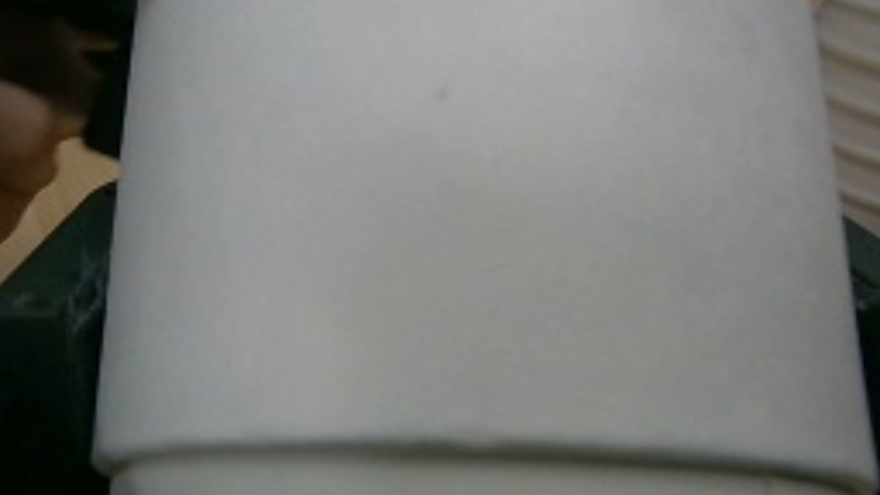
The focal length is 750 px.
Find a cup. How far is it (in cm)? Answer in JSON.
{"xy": [476, 101], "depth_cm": 5.3}
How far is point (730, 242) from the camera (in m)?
0.055
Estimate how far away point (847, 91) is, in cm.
23.0
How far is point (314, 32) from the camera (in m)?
0.057
